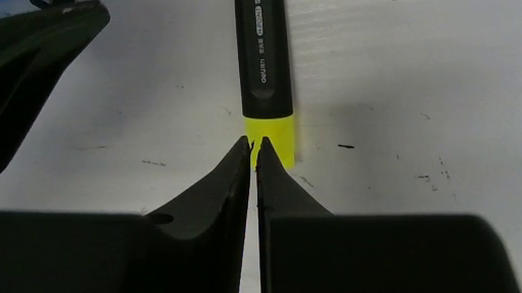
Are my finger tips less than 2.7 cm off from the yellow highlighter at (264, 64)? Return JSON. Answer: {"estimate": false}
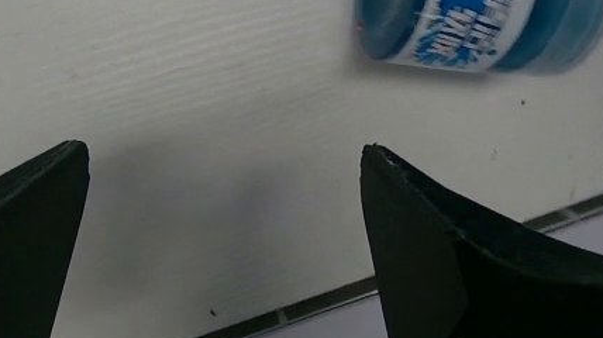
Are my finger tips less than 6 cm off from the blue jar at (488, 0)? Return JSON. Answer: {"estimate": false}
